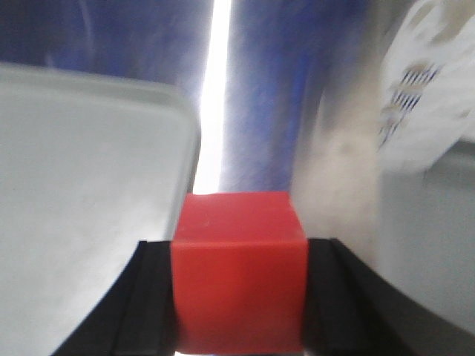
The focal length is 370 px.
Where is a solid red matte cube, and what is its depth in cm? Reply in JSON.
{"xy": [240, 250], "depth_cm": 8.9}
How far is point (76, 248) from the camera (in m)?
0.24
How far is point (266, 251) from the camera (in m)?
0.09
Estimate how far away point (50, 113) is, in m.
0.27
